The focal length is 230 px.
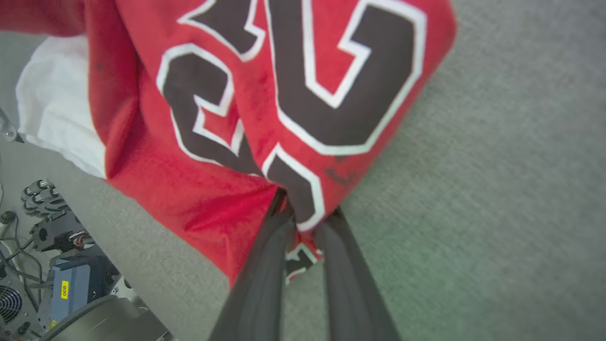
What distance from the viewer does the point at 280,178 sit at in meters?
0.073

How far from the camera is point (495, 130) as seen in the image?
0.092 meters

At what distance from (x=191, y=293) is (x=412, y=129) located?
0.146 metres

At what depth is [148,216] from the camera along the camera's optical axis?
136 millimetres

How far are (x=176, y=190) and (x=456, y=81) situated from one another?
5.31 inches

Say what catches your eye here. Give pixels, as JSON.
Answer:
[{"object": "garment", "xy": [265, 94]}]

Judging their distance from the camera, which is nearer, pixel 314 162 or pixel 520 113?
pixel 314 162

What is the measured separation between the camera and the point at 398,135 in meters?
0.099

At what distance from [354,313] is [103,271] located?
543mm

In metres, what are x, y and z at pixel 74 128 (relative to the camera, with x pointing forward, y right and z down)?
(0.120, -0.123, -0.022)

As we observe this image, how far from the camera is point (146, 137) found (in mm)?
121

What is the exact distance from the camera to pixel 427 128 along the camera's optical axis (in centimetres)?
9.7

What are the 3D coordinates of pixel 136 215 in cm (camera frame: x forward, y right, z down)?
(13.9, -10.1, 2.8)

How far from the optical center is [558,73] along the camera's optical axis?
0.088 m

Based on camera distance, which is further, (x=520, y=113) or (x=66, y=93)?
(x=66, y=93)

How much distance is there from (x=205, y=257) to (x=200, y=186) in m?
0.044

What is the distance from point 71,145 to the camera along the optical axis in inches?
4.82
